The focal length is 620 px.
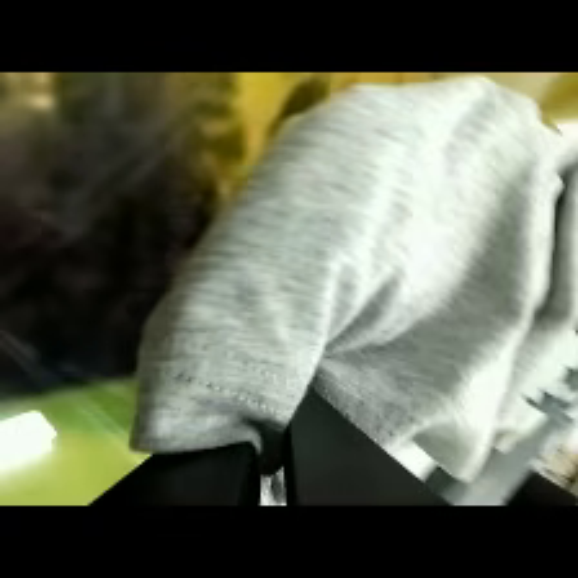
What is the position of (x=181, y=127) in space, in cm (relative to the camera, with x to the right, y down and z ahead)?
(-2.3, -4.4, 16.1)

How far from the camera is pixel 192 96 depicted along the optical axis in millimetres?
159

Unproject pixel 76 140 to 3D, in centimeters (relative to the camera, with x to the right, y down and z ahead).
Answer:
(-4.4, -3.6, 14.1)

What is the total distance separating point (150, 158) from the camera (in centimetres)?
15.8

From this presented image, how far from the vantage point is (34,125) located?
0.133 meters

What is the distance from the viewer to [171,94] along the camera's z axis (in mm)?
154

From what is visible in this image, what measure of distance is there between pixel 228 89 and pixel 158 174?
1.19 inches

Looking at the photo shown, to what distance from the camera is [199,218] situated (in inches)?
7.09

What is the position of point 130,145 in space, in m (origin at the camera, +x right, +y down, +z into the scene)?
(-0.034, -0.038, 0.152)

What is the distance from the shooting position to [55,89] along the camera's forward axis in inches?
5.22

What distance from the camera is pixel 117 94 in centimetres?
14.3

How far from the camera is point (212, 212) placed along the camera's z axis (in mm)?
183

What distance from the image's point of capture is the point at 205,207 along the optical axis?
0.179m

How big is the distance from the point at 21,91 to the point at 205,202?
0.203 feet
